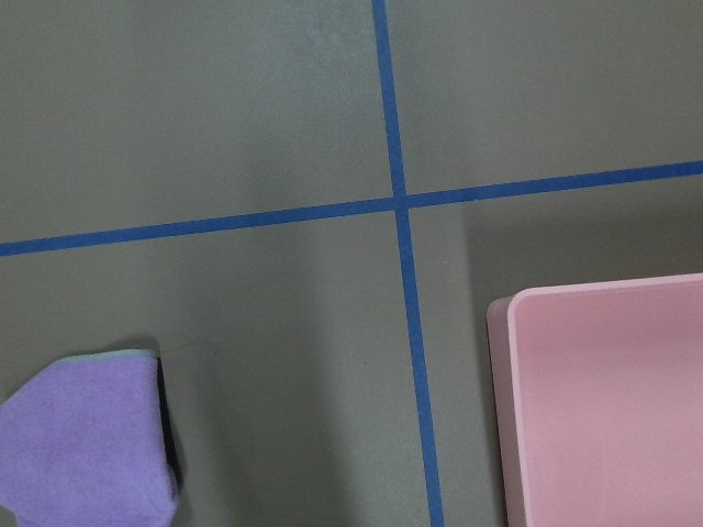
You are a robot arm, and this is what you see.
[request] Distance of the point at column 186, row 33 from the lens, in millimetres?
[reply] 404 millimetres.
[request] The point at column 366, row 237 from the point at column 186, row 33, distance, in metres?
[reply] 0.217 metres.
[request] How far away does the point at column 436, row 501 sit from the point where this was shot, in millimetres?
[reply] 378 millimetres.
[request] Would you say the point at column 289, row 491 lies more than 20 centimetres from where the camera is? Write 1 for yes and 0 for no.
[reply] 1
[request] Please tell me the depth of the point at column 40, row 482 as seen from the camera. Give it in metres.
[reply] 0.371 metres.
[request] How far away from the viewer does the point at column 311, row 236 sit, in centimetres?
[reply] 39.1 centimetres.
